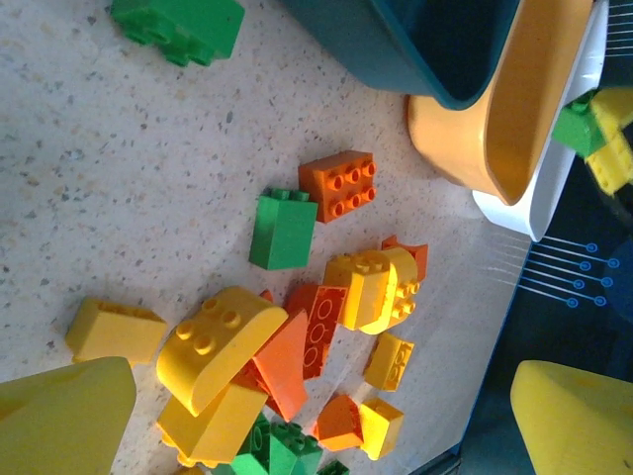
I'm wondering whether the green brick near column 287, row 217 is less wide than 0.02 m.
No

